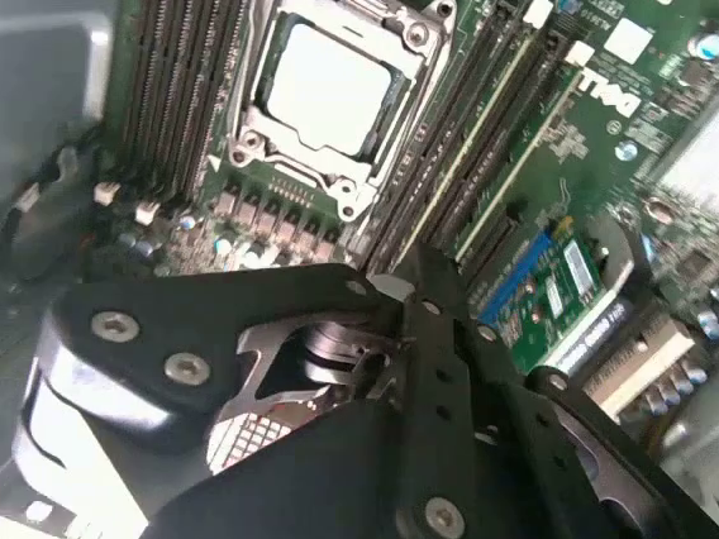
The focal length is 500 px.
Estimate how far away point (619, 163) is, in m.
0.212
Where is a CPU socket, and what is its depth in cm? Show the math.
Location: (350, 70)
Edge pixels: (262, 42), (417, 120)
Span in pixels = sqrt((417 - 262)^2 + (120 - 42)^2) = 174 px
Real span ≈ 6.9 cm
Distance from the camera = focal length * real span / span in pixels = 500 * 6.9 / 174 = 19.8 cm
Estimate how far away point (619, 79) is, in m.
0.195
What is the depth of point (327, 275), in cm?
11.7
